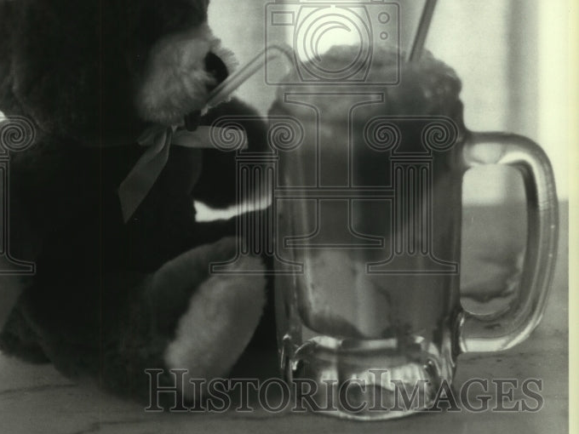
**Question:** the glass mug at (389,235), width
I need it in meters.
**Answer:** 0.115 meters

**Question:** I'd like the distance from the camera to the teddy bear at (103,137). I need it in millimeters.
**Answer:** 556 millimeters

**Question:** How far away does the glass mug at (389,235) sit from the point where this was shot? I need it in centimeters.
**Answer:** 54.0 centimeters

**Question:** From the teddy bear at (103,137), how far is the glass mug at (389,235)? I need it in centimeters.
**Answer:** 12.6 centimeters

